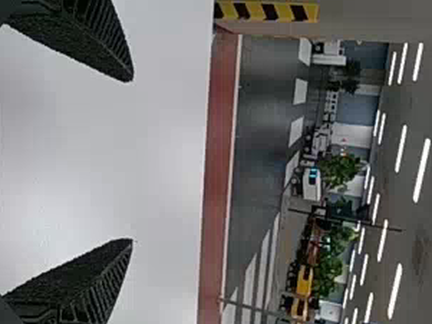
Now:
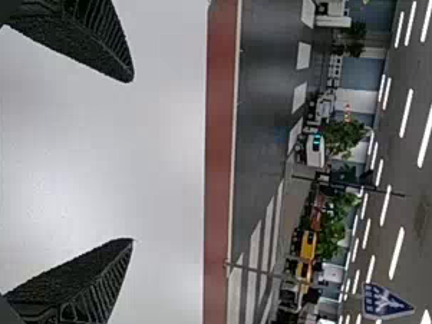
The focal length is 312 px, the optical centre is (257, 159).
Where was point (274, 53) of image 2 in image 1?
[272, 89]
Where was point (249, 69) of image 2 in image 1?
[248, 103]
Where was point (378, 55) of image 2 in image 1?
[372, 91]
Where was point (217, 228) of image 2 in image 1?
[211, 262]
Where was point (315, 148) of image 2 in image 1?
[311, 181]
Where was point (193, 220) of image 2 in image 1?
[189, 254]
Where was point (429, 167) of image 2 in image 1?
[425, 202]
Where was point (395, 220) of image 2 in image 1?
[392, 255]
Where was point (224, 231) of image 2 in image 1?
[218, 265]
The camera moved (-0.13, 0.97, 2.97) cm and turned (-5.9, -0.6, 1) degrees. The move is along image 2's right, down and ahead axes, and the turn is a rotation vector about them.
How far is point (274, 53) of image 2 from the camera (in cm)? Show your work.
In image 1: (272, 89)
Lens distortion: small
Without the rotation = (272, 89) rotated by (5.9, 0.6, -1) degrees = (274, 54)
Parallax in y = 54 - 53 = 1 px, too small to triangulate
Estimated depth ~ 464.9 cm
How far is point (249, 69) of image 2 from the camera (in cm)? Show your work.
In image 1: (248, 103)
Lens distortion: small
Without the rotation = (248, 103) rotated by (5.9, 0.6, -1) degrees = (250, 69)
Parallax in x = 250 - 249 = 1 px, too small to triangulate
Estimated depth ~ 360.3 cm
